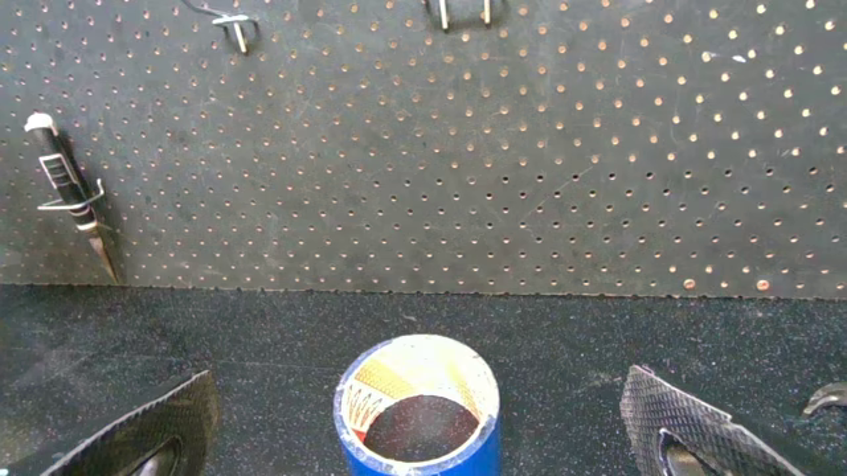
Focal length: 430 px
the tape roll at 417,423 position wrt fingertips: 0.00 m left, 0.15 m down and 0.11 m forward
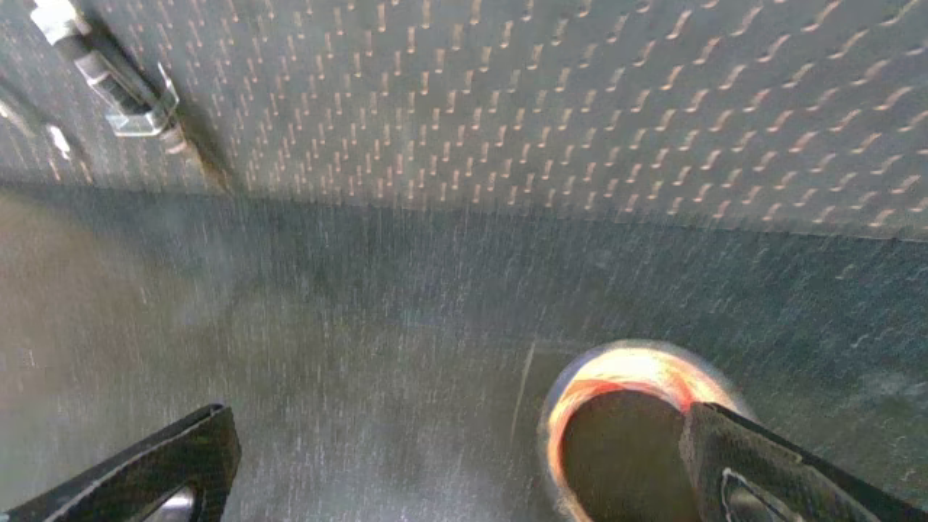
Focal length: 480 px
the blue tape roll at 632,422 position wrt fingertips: 0.09 m right, 0.12 m down and 0.11 m forward
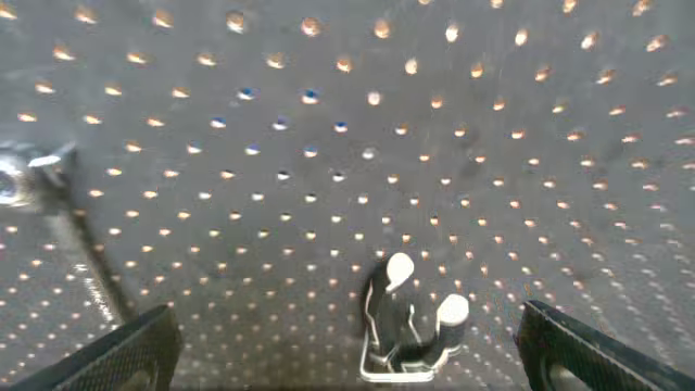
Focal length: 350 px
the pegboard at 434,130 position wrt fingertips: 0.03 m right, 0.03 m up and 0.08 m forward
